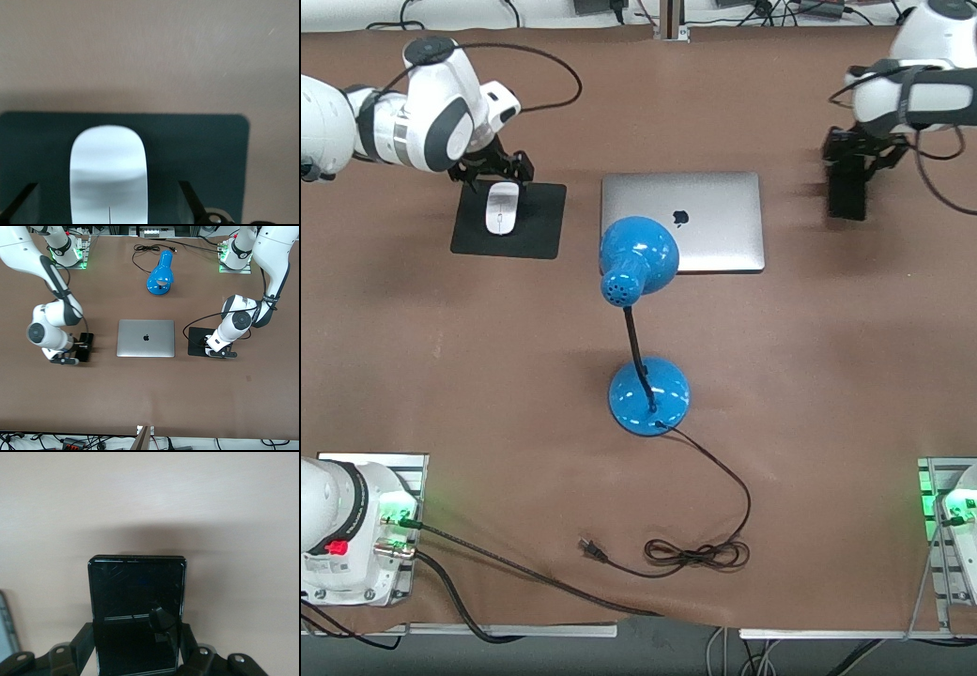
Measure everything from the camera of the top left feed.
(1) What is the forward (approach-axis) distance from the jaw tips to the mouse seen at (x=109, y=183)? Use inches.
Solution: 0.3 in
